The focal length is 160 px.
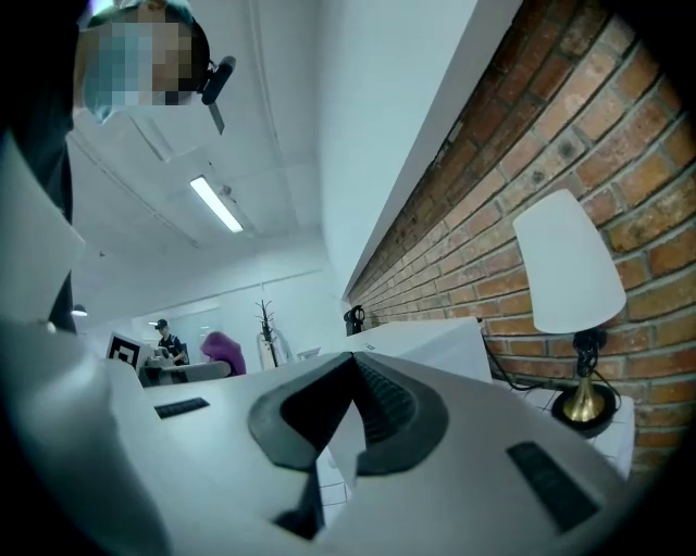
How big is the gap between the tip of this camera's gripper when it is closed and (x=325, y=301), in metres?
3.10

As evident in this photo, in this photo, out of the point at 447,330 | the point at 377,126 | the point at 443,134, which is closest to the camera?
the point at 447,330

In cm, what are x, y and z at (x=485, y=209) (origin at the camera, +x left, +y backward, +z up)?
(-34.9, -33.9, 16.5)

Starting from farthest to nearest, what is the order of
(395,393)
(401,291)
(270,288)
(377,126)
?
(270,288), (401,291), (377,126), (395,393)

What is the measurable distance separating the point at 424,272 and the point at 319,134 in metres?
1.70

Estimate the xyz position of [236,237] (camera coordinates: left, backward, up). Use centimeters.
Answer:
(250.0, -312.4, 77.5)

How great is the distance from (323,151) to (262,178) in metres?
1.10

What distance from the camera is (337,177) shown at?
115.1 cm

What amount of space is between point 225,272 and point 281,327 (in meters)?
1.70

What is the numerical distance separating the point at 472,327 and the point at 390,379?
25.4 cm

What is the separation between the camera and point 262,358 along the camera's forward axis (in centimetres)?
265.4

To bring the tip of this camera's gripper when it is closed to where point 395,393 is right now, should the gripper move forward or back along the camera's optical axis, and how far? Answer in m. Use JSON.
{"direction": "back", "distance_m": 0.041}

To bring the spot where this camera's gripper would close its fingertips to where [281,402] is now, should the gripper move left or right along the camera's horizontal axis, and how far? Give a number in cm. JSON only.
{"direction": "left", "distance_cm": 2.1}

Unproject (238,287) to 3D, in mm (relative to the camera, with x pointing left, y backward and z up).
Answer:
(2284, -2956, -298)

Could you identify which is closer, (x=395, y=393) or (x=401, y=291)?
(x=395, y=393)

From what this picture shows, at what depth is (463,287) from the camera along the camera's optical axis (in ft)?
1.56

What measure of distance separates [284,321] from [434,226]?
10.034 ft

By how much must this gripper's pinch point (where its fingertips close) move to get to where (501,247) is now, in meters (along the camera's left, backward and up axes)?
(-0.383, -0.215, 0.117)

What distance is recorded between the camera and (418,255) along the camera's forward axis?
697 millimetres

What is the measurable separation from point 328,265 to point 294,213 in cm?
121.0

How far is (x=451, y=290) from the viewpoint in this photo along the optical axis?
1.753 feet

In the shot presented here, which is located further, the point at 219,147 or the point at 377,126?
the point at 219,147

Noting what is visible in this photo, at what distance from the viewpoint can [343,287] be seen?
2257 millimetres

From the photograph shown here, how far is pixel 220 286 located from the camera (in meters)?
2.90

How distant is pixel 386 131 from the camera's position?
16.70 inches

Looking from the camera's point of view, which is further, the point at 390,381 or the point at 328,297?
the point at 328,297

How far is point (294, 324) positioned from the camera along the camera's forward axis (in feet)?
9.65
